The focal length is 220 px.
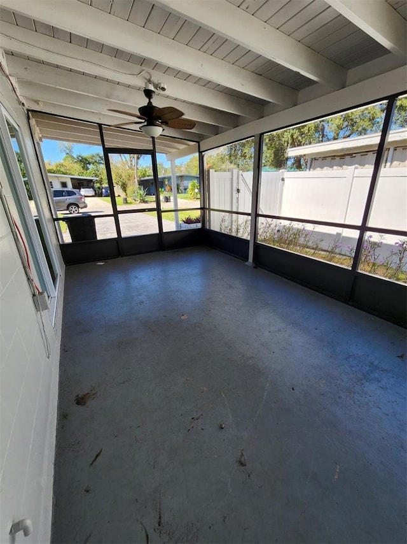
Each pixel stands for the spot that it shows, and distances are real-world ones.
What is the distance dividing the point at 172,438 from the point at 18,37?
367 cm

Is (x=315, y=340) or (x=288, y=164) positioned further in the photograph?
(x=288, y=164)

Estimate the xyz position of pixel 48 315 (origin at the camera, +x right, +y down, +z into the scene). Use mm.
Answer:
(-1462, 411, 2053)

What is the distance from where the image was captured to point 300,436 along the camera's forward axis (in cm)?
144

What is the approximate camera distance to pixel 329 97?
2742 millimetres

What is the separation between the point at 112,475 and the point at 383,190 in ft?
12.0

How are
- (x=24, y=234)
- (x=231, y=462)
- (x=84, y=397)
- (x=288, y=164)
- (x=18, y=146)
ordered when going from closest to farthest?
(x=231, y=462) → (x=84, y=397) → (x=24, y=234) → (x=18, y=146) → (x=288, y=164)

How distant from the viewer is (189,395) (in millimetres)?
1730

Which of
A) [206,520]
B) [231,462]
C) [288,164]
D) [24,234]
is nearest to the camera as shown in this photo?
[206,520]

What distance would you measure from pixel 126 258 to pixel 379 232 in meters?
4.60

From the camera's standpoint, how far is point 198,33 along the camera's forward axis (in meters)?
2.05

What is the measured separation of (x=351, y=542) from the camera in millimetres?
1012

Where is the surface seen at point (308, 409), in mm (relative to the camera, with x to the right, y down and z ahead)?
(782, 1018, 1615)

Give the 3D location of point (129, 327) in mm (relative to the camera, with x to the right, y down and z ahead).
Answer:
(-881, 661, 2584)

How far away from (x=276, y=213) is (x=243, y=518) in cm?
381

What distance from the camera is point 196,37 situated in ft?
6.90

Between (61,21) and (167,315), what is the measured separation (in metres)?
2.83

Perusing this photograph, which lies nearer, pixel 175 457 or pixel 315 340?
pixel 175 457

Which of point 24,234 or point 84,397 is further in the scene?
point 24,234

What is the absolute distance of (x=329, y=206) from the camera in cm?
318

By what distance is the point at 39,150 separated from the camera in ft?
13.2

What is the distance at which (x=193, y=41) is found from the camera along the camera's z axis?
2.16 metres

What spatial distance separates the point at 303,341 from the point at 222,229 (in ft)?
12.0
